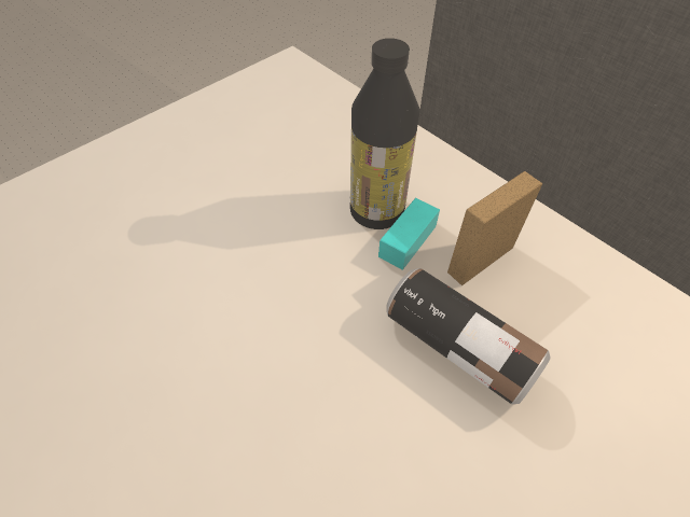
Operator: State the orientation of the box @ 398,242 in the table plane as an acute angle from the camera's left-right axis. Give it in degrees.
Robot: 55 degrees
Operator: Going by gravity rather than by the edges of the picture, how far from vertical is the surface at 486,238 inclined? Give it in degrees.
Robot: 0 degrees
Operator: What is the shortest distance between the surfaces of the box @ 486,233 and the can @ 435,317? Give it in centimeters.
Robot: 3.1 centimetres
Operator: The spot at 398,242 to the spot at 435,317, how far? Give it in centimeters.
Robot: 9.8 centimetres
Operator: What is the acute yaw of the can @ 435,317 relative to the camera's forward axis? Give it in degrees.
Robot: 50 degrees
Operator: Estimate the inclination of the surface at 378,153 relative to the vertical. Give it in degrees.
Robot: 0 degrees
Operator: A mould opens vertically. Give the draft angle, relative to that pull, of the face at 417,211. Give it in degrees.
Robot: 90 degrees
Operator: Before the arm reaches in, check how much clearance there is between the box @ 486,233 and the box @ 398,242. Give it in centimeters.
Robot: 3.8 centimetres
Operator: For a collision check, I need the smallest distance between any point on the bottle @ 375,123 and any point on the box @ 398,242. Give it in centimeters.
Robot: 0.7 centimetres
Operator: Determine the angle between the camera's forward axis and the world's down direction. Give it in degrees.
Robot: 36 degrees
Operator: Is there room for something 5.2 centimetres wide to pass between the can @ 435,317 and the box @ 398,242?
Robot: no
